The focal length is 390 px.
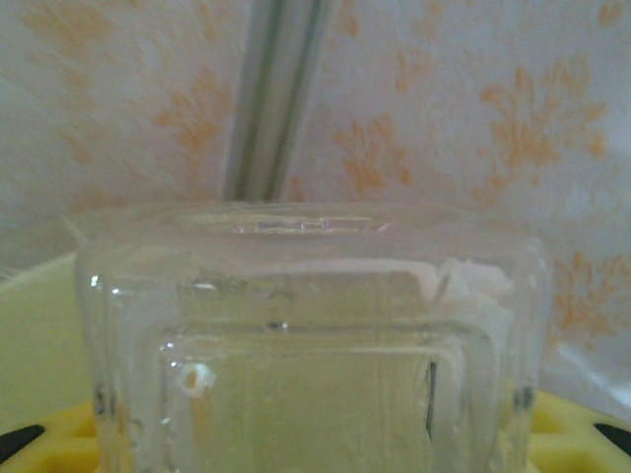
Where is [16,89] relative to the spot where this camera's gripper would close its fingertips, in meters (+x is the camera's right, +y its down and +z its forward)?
(-0.121, -0.095, 0.063)

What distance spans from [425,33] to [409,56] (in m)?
0.013

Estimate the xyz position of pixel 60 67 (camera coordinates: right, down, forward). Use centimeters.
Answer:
(-10.7, -7.3, 16.4)

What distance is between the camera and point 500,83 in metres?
0.187

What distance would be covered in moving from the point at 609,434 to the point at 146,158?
231 mm

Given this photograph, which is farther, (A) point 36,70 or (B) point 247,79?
(B) point 247,79

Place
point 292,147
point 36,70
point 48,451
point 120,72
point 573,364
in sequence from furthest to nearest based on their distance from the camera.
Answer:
1. point 292,147
2. point 573,364
3. point 120,72
4. point 36,70
5. point 48,451

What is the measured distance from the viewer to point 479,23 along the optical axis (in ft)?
0.600

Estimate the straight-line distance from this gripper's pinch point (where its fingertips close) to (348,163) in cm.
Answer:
18.6

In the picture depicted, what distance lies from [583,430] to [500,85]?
17.2cm

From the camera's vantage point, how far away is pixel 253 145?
0.861 feet

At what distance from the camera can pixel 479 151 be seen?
0.203 metres

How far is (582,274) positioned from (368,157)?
133mm

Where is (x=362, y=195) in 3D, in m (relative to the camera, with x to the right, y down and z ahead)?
(0.035, -0.028, 0.260)

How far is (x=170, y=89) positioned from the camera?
0.687 feet

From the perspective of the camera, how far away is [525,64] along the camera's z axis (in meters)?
0.177

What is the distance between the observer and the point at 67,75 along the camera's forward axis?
0.168 metres

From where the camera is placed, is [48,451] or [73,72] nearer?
[48,451]

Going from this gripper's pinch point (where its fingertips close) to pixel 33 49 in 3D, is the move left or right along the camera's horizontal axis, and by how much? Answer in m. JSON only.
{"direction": "left", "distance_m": 0.112}

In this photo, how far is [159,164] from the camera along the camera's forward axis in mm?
235

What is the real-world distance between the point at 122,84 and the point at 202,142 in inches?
2.65

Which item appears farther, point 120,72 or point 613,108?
point 120,72

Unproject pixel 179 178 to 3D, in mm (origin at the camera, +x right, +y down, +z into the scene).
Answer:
(-86, -39, 255)

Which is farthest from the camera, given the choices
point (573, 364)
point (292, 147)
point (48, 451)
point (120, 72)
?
point (292, 147)

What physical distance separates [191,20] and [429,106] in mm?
132

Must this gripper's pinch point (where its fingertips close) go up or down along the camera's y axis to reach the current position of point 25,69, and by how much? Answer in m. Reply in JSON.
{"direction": "up", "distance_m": 0.102}

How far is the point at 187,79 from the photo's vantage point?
21.4 centimetres
